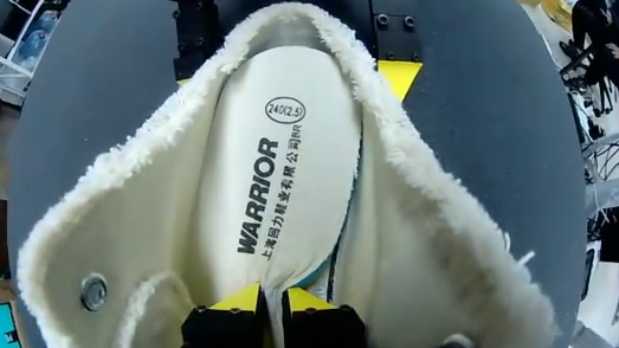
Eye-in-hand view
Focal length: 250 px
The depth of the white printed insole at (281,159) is 3.9 inches.
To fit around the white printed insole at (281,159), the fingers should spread 2.4 inches.
